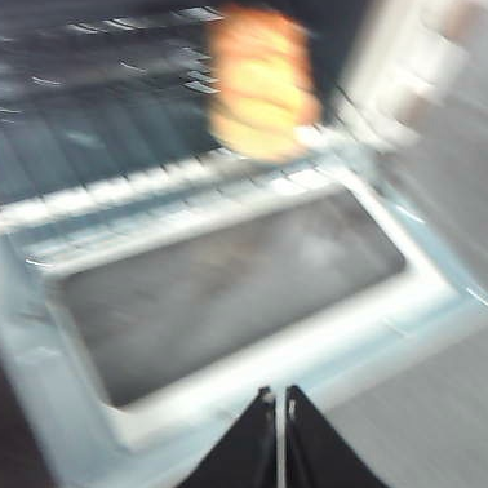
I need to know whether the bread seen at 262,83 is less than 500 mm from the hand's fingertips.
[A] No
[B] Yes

B

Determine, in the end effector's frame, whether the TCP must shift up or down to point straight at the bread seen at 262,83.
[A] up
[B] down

A

